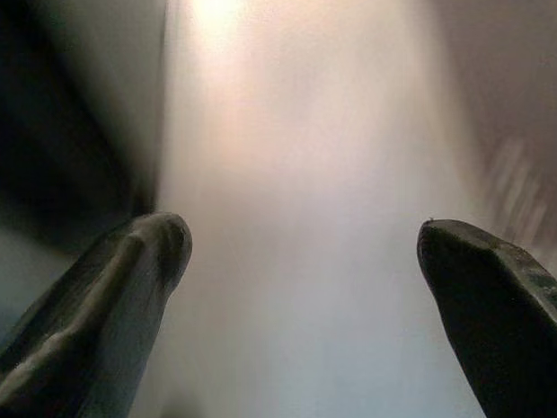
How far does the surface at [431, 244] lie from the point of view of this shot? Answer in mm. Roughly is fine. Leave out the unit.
97
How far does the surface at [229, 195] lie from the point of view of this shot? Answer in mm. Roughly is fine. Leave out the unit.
795
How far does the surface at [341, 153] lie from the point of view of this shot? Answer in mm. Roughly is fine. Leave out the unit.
838
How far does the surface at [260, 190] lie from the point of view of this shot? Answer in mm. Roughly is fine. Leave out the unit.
803
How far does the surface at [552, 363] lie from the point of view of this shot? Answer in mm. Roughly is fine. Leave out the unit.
61
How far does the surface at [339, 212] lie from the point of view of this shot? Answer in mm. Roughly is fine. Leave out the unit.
793
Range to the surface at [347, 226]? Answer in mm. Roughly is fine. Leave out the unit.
783
